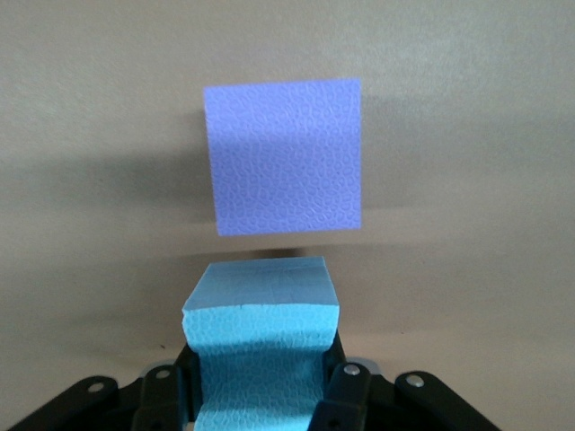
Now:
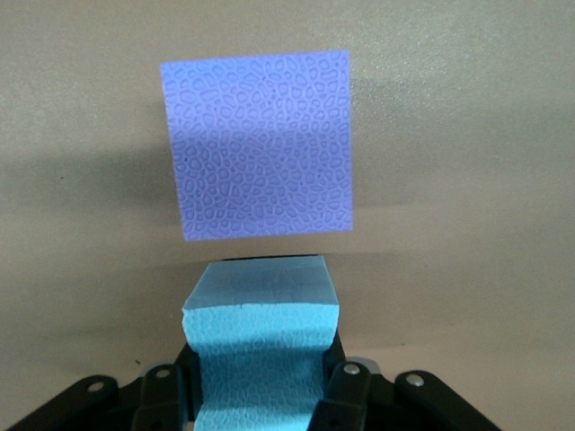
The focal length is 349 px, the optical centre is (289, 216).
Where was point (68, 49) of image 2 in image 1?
[111, 68]
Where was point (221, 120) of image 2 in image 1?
[252, 135]
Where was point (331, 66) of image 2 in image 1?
[345, 92]
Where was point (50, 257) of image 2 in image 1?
[88, 250]
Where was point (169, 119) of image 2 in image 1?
[208, 133]
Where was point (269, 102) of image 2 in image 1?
[293, 120]
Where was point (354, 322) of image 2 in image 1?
[359, 313]
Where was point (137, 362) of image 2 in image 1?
[163, 347]
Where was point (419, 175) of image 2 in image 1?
[418, 181]
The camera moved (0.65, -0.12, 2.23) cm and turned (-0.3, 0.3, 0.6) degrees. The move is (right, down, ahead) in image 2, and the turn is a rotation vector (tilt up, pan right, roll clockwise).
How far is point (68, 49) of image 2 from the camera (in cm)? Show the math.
Same point in image 1: (111, 68)
Lens distortion: small
With the camera's turn undone = (111, 68) rotated by (0.3, -0.3, -0.6) degrees = (107, 67)
Shift in x = 107 - 68 = 39 px
Pixels from centre = 107 - 289 = -182 px
Depth = (focal length × move right - pixels from centre × move ahead) / shift = (349 × 0.65 - (-182) × 2.23) / 39 = (226.85 - (-405.86)) / 39 = 632.71 / 39 = 16.2 cm
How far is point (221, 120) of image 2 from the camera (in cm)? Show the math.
Same point in image 1: (252, 135)
Lens distortion: small
With the camera's turn undone = (252, 135) rotated by (0.3, -0.3, -0.6) degrees = (249, 133)
Shift in x = 249 - 221 = 28 px
Pixels from centre = 249 - 289 = -40 px
Depth = (focal length × move right - pixels from centre × move ahead) / shift = (349 × 0.65 - (-40) × 2.23) / 28 = (226.85 - (-89.2)) / 28 = 316.05 / 28 = 11.3 cm
